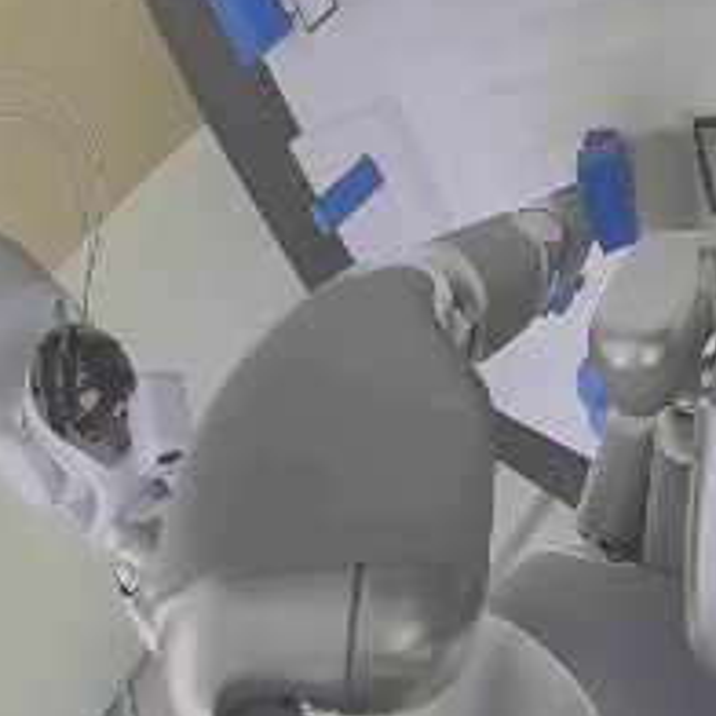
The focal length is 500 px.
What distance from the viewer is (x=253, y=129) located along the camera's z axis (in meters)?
0.487

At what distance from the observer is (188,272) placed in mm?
1524

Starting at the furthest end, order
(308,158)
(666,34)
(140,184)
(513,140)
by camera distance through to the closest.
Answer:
(140,184) > (308,158) > (513,140) > (666,34)

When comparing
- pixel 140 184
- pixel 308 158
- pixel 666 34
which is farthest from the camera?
pixel 140 184

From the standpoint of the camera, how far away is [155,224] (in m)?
1.481

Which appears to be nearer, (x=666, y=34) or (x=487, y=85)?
(x=666, y=34)

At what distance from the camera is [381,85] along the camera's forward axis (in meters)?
0.225

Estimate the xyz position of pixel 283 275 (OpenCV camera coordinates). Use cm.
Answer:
(-24.3, -20.3, 161.2)

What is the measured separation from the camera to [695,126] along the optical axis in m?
0.092

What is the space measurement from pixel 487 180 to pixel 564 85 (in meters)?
0.072

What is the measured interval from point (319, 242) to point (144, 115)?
48.91 inches

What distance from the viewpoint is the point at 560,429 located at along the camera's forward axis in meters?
0.307

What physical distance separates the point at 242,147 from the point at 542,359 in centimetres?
43.0

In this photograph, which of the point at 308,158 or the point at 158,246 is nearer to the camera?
the point at 308,158

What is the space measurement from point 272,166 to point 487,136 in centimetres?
37.7

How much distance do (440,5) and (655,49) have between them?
0.086m

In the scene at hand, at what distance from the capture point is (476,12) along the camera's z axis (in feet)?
0.438

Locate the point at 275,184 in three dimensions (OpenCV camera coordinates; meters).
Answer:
(-0.094, -0.145, 0.534)

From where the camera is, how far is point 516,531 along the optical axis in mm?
1110

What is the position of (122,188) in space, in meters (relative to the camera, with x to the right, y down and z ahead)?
(-0.738, -0.376, 1.465)

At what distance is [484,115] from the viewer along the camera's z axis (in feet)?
0.532

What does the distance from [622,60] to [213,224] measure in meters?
1.553
